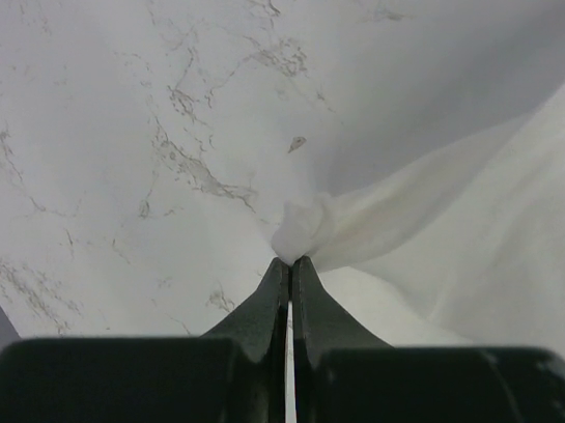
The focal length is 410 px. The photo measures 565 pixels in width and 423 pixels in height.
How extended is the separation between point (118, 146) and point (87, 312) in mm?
132

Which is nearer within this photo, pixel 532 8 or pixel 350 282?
pixel 532 8

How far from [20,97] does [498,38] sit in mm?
284

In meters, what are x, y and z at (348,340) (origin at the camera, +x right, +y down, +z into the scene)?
(0.012, 0.024, 0.075)

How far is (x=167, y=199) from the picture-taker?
253mm

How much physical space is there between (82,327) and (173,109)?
0.186 meters

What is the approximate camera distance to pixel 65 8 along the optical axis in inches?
9.53

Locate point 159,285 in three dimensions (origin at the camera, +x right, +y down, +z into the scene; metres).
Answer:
(-0.082, 0.050, 0.273)

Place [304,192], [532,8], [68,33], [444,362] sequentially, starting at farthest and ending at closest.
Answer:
[68,33], [304,192], [532,8], [444,362]

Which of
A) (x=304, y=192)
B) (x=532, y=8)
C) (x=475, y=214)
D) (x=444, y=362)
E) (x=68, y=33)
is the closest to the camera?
(x=444, y=362)

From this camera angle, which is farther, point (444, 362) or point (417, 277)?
point (417, 277)

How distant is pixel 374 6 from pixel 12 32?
0.225 metres

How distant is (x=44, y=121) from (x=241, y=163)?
142 mm

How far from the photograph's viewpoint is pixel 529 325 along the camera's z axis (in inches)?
7.82

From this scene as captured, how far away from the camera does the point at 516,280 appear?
0.195 m

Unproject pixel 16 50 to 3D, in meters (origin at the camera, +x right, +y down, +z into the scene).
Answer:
(-0.169, -0.102, 0.262)

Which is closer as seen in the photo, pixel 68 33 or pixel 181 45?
pixel 181 45

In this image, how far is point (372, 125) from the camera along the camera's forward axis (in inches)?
7.89

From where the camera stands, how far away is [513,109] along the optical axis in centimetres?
17.8

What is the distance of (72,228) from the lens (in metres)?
0.286

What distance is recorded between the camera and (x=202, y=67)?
22.3cm

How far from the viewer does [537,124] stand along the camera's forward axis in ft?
0.578

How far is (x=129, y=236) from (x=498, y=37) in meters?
0.237
